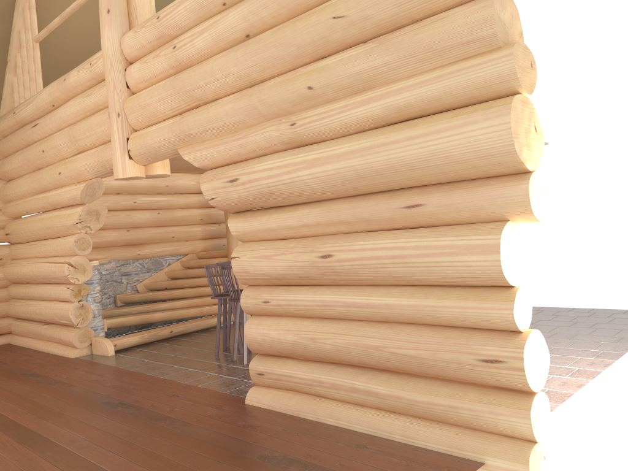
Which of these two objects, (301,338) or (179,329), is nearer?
(301,338)

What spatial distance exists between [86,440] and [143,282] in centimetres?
639

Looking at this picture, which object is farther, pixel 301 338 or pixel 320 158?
pixel 301 338

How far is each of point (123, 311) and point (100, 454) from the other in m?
5.82

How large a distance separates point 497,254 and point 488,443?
1311 mm

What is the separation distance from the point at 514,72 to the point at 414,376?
2366 millimetres

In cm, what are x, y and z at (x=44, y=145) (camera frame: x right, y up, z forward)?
(-445, 148, 897)

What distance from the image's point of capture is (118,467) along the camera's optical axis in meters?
4.18

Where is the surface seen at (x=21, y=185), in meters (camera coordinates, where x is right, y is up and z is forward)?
(-5.33, 0.91, 9.90)

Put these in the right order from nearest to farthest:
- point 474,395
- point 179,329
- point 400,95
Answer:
point 474,395
point 400,95
point 179,329

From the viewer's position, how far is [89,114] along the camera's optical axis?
813cm

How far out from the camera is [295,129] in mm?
4928

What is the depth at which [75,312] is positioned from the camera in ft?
28.5

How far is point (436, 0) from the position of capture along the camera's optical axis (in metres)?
3.92

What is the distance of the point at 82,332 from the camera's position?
8804 millimetres

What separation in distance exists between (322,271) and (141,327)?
7.30 metres

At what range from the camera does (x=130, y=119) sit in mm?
7031

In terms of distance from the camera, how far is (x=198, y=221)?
12.0m

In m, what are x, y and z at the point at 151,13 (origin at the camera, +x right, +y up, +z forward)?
(-2.23, 3.06, 7.49)

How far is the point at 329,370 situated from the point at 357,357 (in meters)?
0.44

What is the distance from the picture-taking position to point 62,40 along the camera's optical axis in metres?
10.7

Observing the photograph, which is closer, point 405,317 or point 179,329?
point 405,317

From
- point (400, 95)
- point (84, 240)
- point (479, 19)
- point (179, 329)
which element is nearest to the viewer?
point (479, 19)
